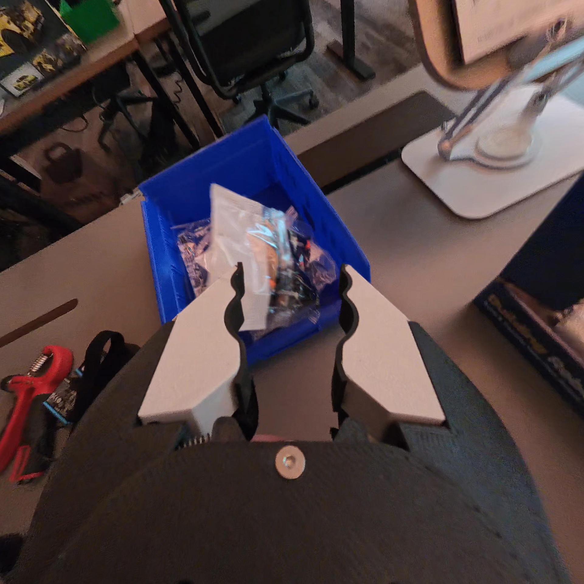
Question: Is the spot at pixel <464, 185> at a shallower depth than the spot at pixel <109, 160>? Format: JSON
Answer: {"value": true}

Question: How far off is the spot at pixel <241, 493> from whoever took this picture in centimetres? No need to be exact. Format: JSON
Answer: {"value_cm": 4}

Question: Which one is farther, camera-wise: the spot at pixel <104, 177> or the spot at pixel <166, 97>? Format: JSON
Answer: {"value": "spot at pixel <104, 177>"}

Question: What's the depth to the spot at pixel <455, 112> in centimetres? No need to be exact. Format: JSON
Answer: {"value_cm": 39}

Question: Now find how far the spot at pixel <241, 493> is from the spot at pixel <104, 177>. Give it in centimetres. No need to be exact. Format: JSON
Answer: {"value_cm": 236}

